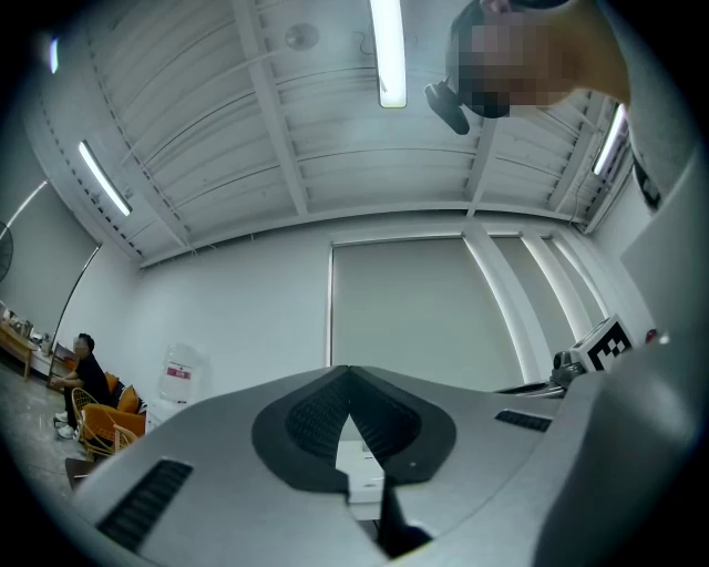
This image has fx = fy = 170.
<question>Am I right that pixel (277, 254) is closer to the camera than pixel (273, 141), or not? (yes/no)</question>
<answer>no</answer>
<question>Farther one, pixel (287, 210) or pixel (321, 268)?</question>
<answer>pixel (287, 210)</answer>
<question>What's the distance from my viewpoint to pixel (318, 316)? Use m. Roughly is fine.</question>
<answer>about 1.2 meters</answer>
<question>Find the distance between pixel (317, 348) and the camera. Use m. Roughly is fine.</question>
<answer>about 1.1 meters</answer>
